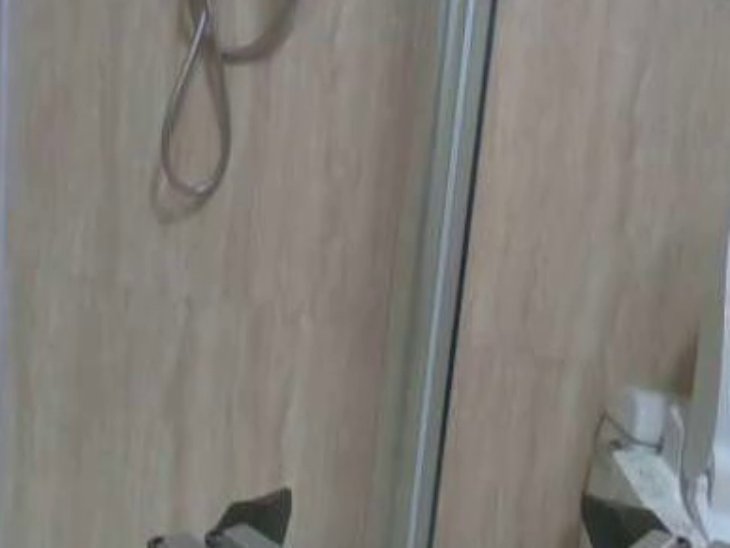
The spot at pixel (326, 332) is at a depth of 119.8 centimeters.
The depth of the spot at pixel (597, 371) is 123.0 centimeters.
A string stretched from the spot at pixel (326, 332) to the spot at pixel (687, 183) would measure 76.8 centimeters.
